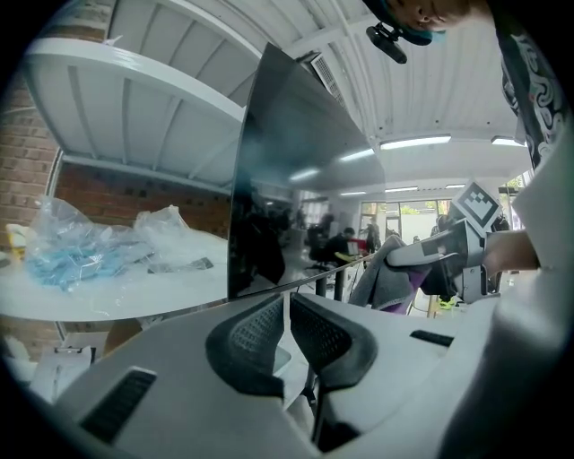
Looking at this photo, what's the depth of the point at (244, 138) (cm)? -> 22.8
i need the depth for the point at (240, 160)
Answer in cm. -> 22.9
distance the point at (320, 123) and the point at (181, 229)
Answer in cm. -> 52.8
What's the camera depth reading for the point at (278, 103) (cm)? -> 27.0
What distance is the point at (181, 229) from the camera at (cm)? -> 30.1
